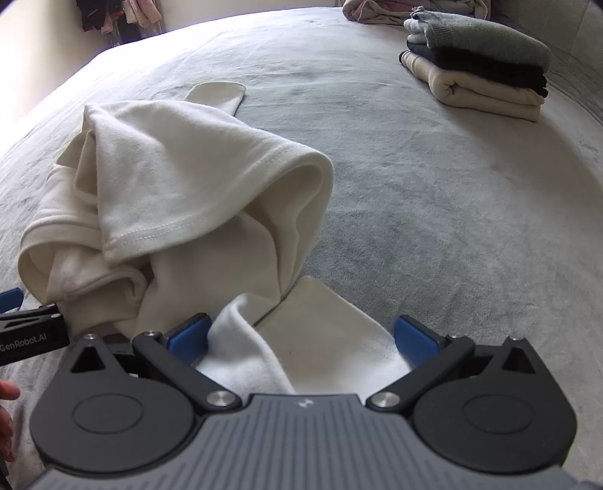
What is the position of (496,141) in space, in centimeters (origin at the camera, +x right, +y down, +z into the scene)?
(22.3, -12.7, 24.9)

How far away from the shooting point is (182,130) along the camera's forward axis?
16.2 centimetres

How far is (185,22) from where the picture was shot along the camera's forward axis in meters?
1.665

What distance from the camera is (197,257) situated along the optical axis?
14.1 cm

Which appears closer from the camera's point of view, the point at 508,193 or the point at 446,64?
the point at 508,193

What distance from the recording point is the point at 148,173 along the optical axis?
0.147 metres

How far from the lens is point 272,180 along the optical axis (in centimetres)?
13.8

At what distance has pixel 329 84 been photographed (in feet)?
1.075

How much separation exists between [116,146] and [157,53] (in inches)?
34.04

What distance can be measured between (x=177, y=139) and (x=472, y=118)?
331 mm

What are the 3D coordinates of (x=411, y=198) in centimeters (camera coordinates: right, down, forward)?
(8.1, -4.0, 19.8)

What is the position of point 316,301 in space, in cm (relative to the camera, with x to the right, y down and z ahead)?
(0.6, 2.6, 14.2)

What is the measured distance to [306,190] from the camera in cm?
14.9

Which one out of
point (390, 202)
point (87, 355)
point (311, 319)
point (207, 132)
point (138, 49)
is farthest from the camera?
point (138, 49)

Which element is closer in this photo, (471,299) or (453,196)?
(471,299)

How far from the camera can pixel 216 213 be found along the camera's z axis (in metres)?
0.141

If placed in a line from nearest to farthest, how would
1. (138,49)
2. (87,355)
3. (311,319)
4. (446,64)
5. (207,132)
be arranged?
(87,355)
(311,319)
(207,132)
(446,64)
(138,49)

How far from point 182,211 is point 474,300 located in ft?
0.579

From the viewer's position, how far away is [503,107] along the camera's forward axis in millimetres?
277

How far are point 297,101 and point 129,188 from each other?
0.239 metres

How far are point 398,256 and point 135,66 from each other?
91.2cm

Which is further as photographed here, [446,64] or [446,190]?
[446,64]

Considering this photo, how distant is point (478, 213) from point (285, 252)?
0.500 feet
